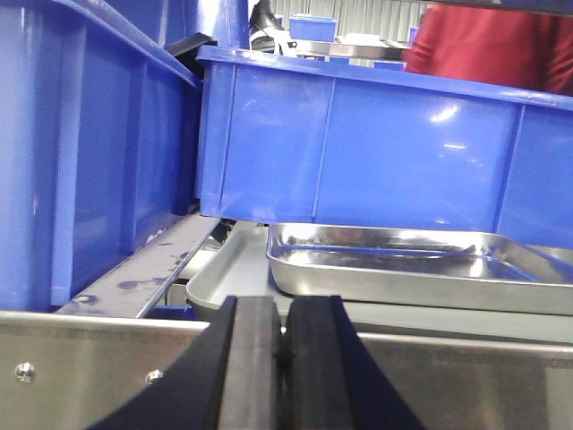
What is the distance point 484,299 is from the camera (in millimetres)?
304

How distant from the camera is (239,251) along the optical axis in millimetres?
421

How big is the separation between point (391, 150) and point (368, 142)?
27mm

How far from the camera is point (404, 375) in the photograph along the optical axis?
20.5 cm

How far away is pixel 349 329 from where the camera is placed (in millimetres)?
92

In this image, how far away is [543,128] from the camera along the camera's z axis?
47.4 centimetres

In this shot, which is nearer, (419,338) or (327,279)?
(419,338)

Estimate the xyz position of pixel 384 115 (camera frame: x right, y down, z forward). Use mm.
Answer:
(113, -85, 463)

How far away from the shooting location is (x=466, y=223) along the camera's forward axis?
49.4 cm

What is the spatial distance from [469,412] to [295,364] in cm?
17.2

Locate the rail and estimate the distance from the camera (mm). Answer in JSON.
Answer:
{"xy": [465, 376], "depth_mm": 211}

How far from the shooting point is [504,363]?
0.21 meters

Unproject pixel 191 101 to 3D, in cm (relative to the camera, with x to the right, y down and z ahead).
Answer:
(-9.3, -10.4, 48.6)

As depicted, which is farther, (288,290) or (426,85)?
(426,85)

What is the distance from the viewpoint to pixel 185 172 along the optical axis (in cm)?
49.1

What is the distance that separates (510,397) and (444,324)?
2.92 inches

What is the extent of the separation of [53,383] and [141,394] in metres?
0.16

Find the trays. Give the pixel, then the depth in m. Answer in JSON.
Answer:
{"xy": [412, 263], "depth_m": 0.440}

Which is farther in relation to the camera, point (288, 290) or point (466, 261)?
point (466, 261)
